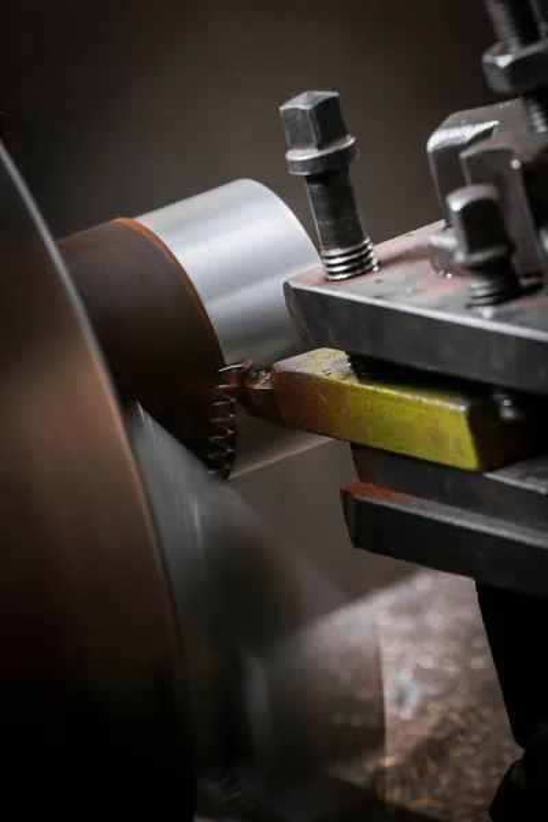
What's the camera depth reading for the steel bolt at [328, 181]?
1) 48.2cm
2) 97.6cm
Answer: 1) 48.2cm
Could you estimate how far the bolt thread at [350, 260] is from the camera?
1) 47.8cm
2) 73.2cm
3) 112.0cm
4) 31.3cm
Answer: 1) 47.8cm
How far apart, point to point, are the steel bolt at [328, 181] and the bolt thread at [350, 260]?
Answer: 2.1cm.
